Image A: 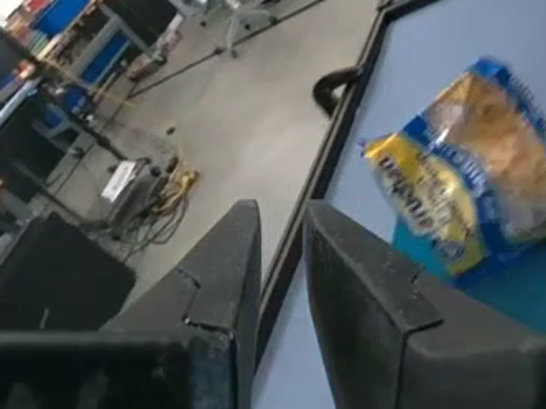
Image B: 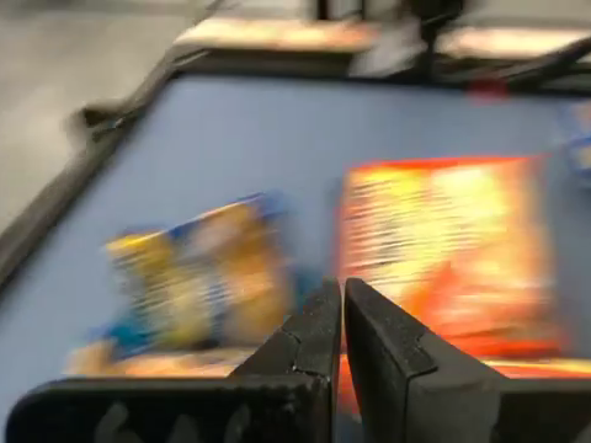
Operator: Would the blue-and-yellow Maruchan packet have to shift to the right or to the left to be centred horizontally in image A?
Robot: left
